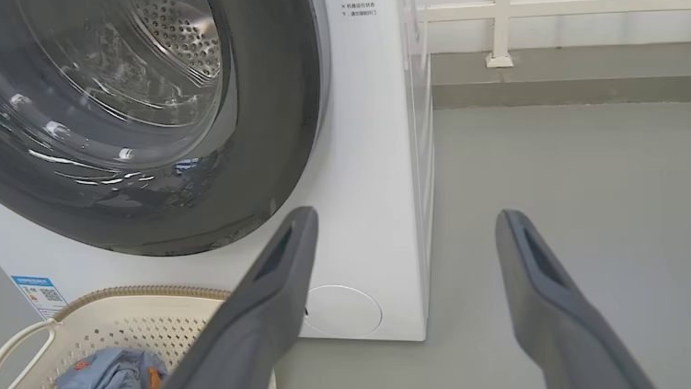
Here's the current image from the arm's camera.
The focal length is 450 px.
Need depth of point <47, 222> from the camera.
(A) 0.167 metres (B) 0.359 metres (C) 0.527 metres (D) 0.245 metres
(C)
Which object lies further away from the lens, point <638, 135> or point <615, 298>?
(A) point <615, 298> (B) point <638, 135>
(B)
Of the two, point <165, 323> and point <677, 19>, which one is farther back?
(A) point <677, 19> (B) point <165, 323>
(A)
